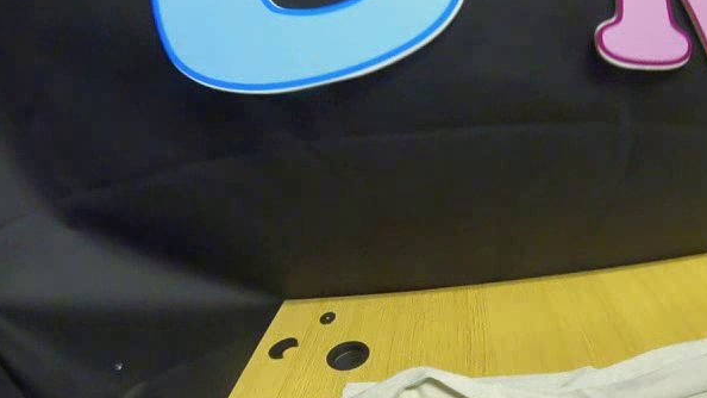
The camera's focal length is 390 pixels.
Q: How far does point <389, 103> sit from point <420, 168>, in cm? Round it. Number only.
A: 9
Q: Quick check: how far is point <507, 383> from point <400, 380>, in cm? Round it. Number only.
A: 11
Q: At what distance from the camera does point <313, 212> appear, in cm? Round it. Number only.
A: 44
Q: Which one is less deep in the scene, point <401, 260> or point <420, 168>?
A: point <420, 168>
